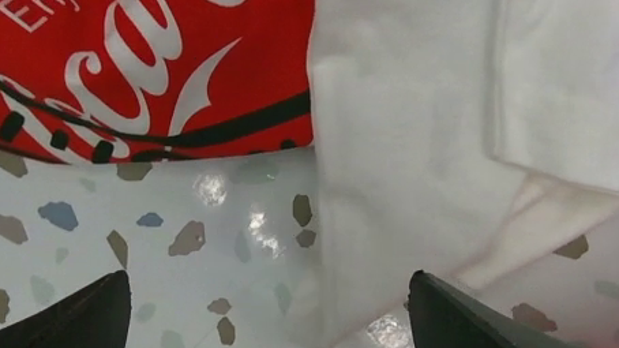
> With a tolerance of 0.04 meters, is the gripper pointed at the fabric at (505, 38)?
Nope.
> In the direction the gripper is pointing, how far off is the fabric at (505, 38)?
Around 0.069 meters forward.
